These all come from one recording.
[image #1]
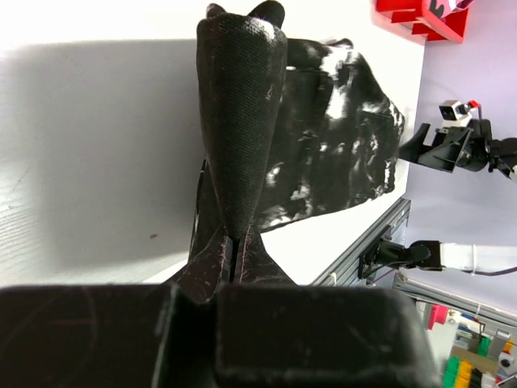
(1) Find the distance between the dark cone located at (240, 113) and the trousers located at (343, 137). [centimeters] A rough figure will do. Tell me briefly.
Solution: Around 36 cm.
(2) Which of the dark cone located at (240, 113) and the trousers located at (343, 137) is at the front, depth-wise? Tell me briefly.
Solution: Looks like the dark cone.
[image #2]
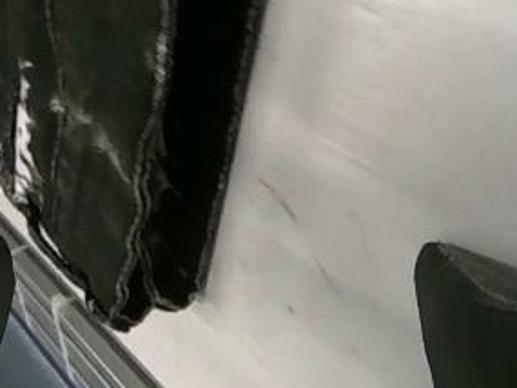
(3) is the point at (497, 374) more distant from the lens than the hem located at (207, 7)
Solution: no
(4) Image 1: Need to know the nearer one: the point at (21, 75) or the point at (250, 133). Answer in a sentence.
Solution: The point at (250, 133) is nearer the lens.
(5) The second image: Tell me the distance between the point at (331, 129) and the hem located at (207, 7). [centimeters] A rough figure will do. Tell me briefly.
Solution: Approximately 4 cm.
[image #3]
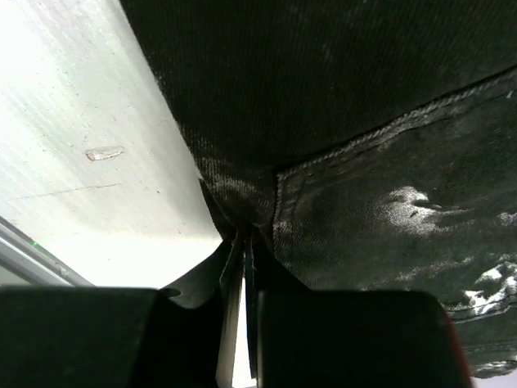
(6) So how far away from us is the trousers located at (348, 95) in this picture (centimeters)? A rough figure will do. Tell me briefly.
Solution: Depth: 10 cm.
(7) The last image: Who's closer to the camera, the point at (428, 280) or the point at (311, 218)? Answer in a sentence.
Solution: The point at (311, 218) is in front.
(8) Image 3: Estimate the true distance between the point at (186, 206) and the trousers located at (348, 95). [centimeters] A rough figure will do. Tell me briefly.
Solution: Roughly 8 cm in a straight line.
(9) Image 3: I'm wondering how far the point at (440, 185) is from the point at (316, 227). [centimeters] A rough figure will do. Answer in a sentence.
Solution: It comes to 5 cm.
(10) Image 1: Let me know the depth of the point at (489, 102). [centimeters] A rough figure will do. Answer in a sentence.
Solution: The point at (489, 102) sits about 80 cm away.
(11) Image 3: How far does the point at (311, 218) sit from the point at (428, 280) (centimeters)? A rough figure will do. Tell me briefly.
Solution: approx 9 cm
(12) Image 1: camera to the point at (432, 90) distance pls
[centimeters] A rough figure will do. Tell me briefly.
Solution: Somewhere near 87 cm.
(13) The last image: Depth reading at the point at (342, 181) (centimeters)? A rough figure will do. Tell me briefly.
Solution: Close to 12 cm.
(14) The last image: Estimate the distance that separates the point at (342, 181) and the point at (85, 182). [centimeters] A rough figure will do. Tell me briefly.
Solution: 10 cm
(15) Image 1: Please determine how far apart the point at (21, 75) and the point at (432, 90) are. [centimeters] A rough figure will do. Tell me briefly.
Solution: approx 96 cm
